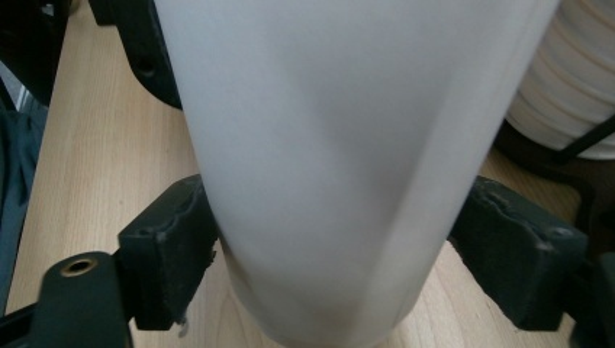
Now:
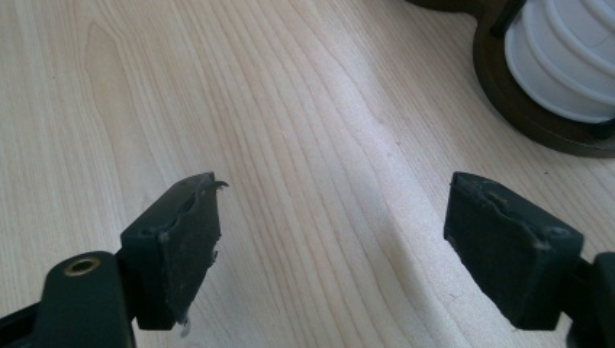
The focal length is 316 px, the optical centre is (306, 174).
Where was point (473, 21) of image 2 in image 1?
[576, 195]
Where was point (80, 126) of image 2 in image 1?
hidden
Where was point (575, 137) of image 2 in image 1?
out of view
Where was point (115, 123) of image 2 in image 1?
hidden
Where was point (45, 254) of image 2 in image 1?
hidden
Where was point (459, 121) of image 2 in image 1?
hidden
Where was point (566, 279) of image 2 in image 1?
on the gripper
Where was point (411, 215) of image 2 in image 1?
out of view
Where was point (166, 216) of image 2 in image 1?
on the gripper
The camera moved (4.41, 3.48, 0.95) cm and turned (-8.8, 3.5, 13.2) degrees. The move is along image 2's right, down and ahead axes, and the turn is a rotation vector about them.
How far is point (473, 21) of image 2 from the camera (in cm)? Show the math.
In image 1: (576, 195)
Lens distortion: small
Without the rotation = (576, 195) rotated by (8.8, -3.5, -13.2) degrees = (541, 89)
Parallax in x = 541 − 473 = 68 px
Pixels from centre = 541 − 306 = 235 px
Depth = (focal length × move right − pixels from centre × move ahead) / parallax = (316 × 4.41 − 235 × 0.95) / 68 = (1393.56 − 223.25) / 68 = 1170.31 / 68 = 17.2 cm
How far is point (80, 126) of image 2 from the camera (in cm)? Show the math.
In image 1: hidden, so can't triangulate
Depth by eye ≈ 18.0 cm
